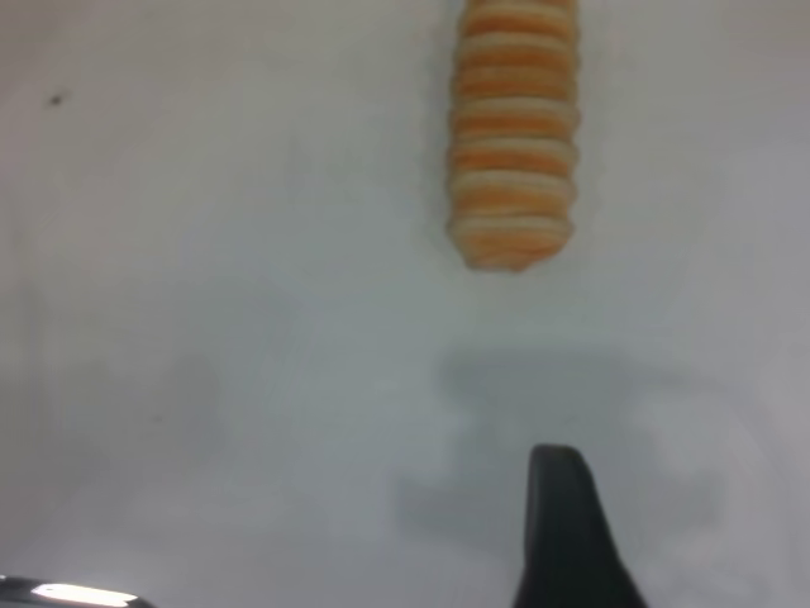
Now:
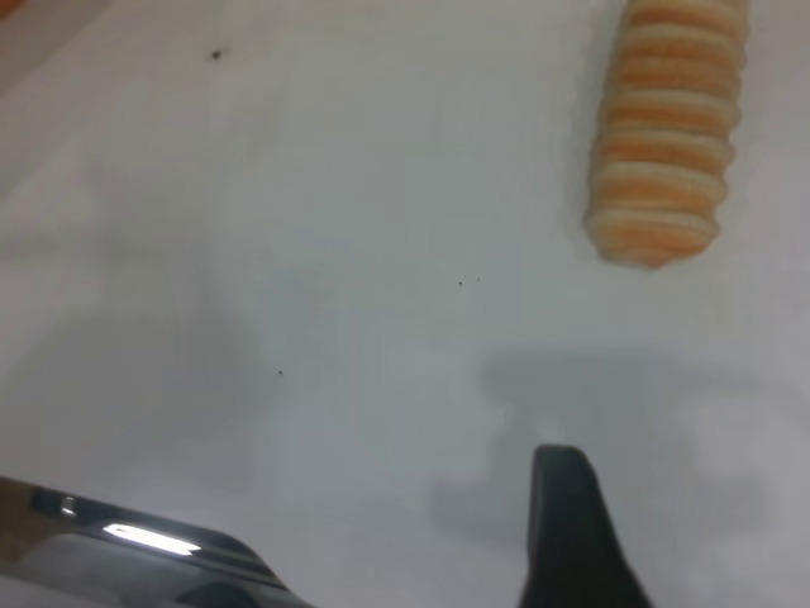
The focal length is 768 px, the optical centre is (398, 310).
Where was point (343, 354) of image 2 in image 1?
[221, 392]
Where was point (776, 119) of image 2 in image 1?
[618, 114]
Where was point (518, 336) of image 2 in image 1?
[396, 352]
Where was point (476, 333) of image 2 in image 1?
[355, 355]
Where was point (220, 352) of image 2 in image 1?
[91, 407]
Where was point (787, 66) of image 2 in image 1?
[623, 61]
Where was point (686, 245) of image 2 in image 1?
[543, 246]
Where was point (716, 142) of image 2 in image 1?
[560, 145]
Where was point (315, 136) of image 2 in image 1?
[167, 171]
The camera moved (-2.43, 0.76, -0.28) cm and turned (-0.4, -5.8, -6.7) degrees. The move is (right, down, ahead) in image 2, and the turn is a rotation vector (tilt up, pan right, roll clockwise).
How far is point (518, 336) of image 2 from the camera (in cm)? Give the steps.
Match in image 1: (396, 352)
Lens distortion: small
Without the rotation = (396, 352) rotated by (0.4, 5.8, 6.7) degrees = (469, 351)
Shift in x = 469 - 518 = -49 px
Pixels from centre = 469 - 398 = 71 px
Depth = (focal length · move right - pixels from centre · move ahead) / shift = (768 · (-2.43) - 71 · (-0.28)) / (-49) = (-1866.24 - (-19.88)) / (-49) = -1846.36 / (-49) = 37.7 cm
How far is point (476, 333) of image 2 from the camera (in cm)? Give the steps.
Match in image 1: (355, 355)
Lens distortion: small
Without the rotation = (355, 355) rotated by (0.4, 5.8, 6.7) degrees = (428, 349)
Shift in x = 428 - 476 = -48 px
Pixels from centre = 428 - 398 = 30 px
Depth = (focal length · move right - pixels from centre · move ahead) / shift = (768 · (-2.43) - 30 · (-0.28)) / (-48) = (-1866.24 - (-8.4)) / (-48) = -1857.84 / (-48) = 38.7 cm
